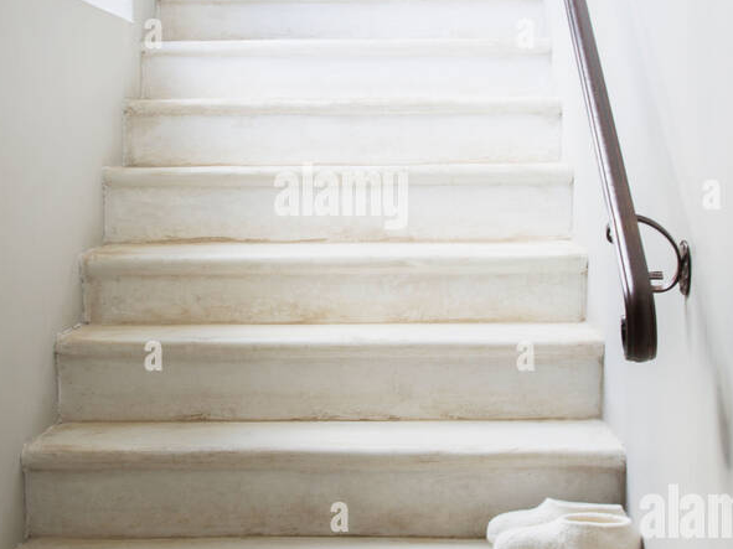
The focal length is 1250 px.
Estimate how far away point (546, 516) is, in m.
2.229
